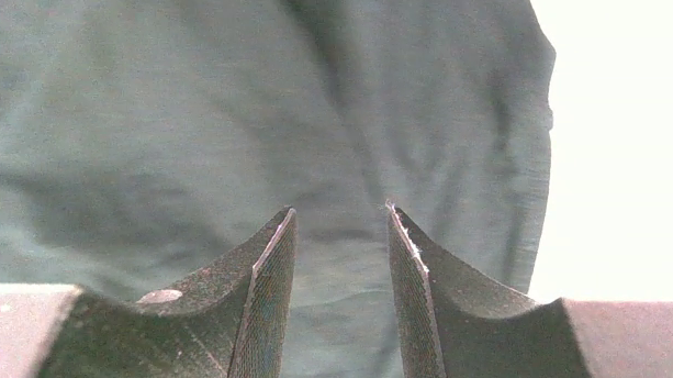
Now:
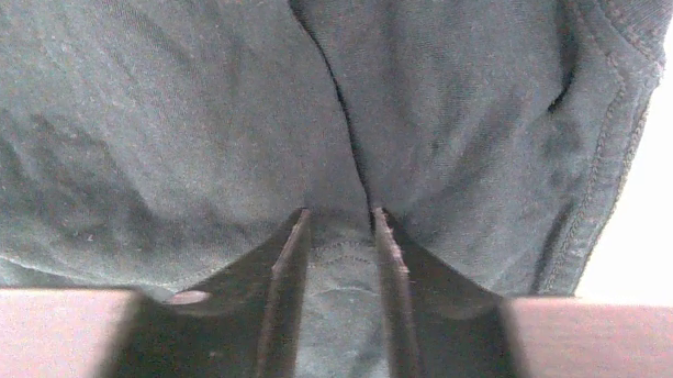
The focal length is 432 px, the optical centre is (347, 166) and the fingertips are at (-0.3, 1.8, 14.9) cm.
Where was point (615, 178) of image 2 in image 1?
[543, 192]
